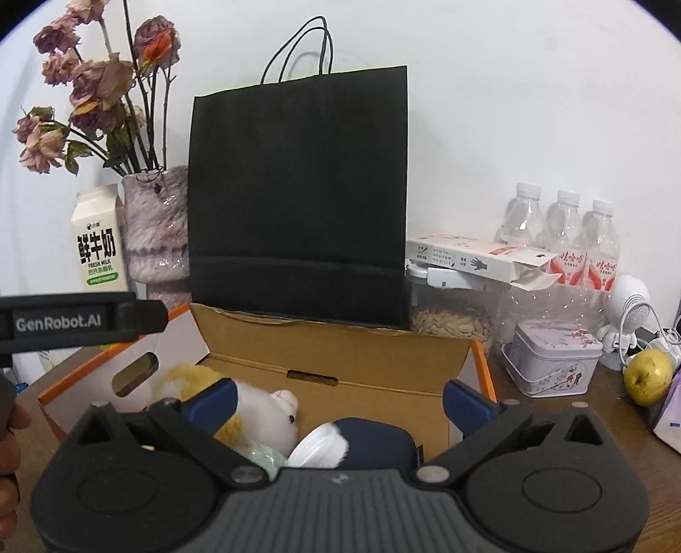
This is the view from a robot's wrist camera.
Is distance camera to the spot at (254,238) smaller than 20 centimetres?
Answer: nope
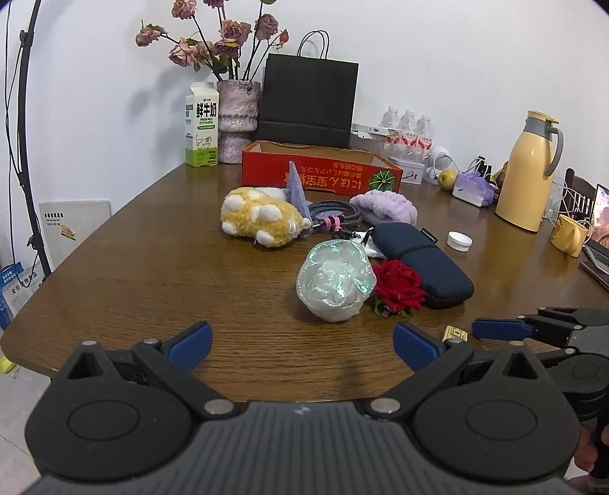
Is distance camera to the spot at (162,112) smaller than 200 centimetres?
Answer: yep
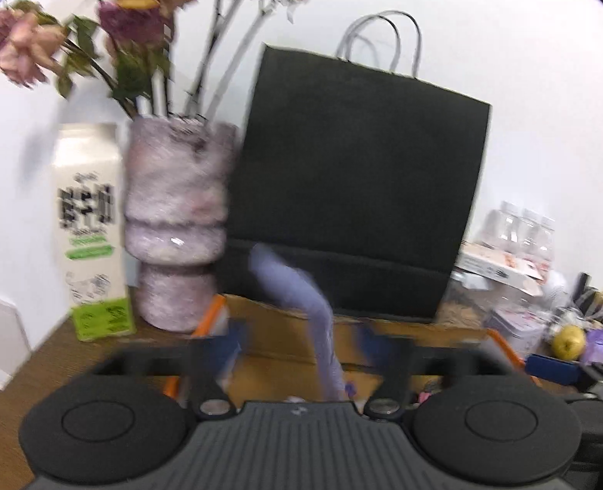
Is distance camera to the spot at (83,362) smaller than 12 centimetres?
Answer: nope
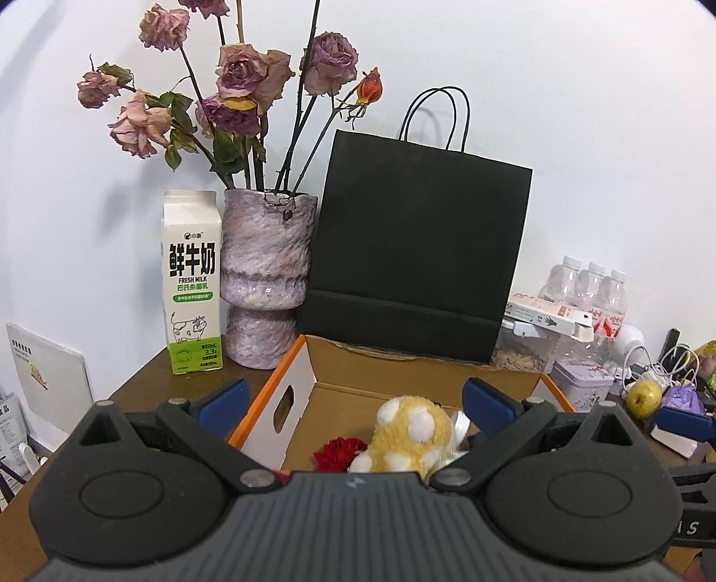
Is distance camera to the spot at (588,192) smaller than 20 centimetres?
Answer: nope
